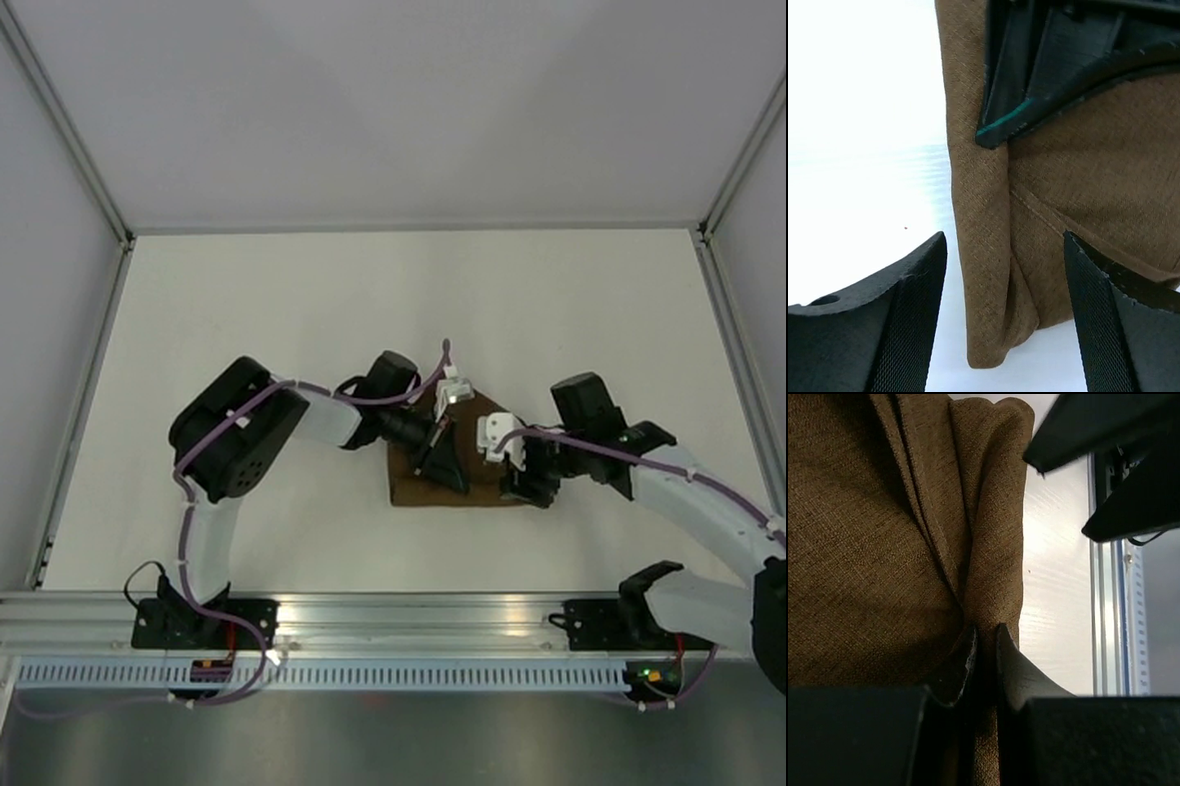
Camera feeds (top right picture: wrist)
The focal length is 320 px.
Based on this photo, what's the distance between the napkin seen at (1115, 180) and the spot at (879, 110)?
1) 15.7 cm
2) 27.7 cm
1
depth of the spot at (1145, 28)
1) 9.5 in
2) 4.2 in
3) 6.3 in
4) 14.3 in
2
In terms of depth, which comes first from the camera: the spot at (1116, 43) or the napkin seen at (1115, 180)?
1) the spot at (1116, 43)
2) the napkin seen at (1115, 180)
1
